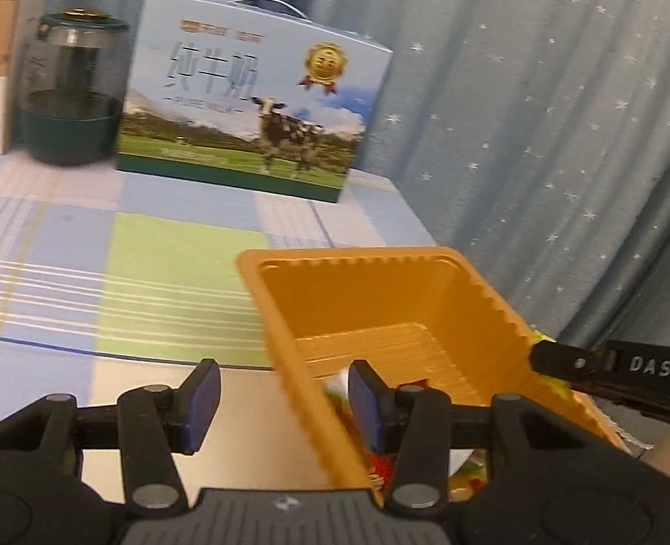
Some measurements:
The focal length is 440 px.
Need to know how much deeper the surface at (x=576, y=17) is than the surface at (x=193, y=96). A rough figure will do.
28 centimeters
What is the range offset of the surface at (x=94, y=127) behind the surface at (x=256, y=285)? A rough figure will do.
14 centimeters
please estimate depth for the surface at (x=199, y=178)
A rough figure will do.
49 centimeters
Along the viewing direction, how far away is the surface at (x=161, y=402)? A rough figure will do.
9 centimeters
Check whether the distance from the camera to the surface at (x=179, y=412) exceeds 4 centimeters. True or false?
true
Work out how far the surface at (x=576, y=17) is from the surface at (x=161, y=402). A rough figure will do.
99 centimeters
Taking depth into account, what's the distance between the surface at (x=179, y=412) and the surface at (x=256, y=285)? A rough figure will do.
18 centimeters
